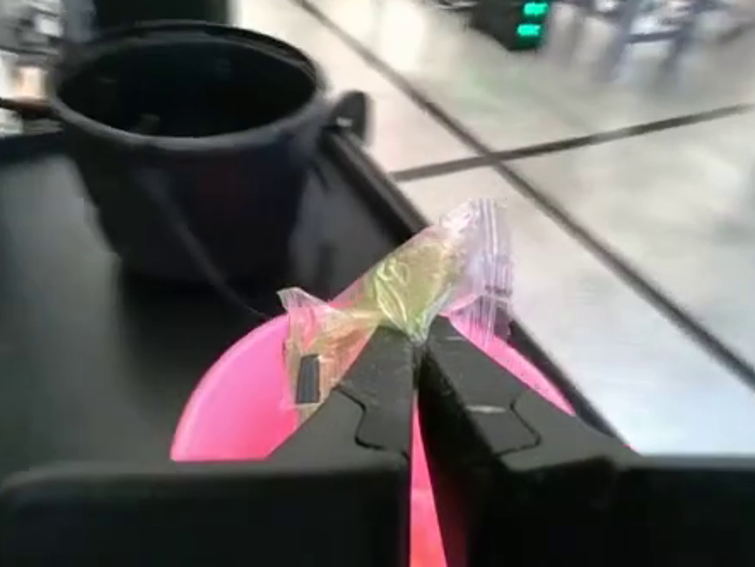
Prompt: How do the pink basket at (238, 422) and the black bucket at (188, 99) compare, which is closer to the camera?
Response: The pink basket.

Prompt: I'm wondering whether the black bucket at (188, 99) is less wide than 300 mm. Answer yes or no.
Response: Yes.

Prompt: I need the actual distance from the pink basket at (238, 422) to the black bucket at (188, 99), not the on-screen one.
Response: 298 mm.

